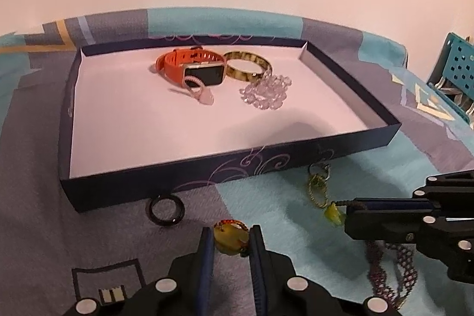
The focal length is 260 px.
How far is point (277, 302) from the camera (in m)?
0.07
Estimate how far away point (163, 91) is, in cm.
23.8
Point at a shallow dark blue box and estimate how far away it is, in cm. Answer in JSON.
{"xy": [104, 189], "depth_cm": 13.9}
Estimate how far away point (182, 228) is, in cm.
15.3
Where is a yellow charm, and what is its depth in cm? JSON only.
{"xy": [231, 234], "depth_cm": 12.4}
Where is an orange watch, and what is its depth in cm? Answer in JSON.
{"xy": [200, 67], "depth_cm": 23.6}
